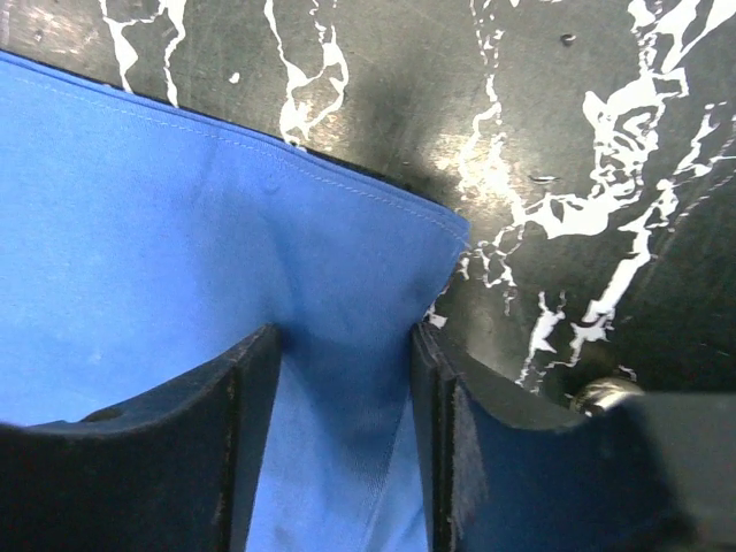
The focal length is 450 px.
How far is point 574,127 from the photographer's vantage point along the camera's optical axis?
132mm

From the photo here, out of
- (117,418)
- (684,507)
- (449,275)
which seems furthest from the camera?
(449,275)

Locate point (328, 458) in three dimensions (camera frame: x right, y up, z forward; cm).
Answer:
(-1.4, -6.3, 16.0)

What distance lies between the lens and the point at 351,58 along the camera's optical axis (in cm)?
12.9

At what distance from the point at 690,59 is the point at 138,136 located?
0.526ft

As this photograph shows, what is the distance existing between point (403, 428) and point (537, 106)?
111 millimetres

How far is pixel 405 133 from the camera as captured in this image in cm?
13.5

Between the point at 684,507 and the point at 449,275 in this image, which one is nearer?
the point at 684,507

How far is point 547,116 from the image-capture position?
5.18 inches

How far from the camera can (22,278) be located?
14.9cm

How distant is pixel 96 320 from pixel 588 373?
0.170m

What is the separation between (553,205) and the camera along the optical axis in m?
0.139

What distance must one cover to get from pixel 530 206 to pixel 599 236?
0.080 ft

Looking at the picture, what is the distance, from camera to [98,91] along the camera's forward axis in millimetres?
132

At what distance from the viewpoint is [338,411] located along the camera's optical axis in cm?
15.4

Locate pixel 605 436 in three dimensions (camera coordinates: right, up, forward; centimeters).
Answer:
(2.0, -1.3, 3.7)

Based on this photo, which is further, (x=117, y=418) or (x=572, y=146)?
(x=572, y=146)

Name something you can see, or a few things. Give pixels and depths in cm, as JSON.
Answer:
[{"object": "cloth", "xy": [150, 230], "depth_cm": 14.2}]
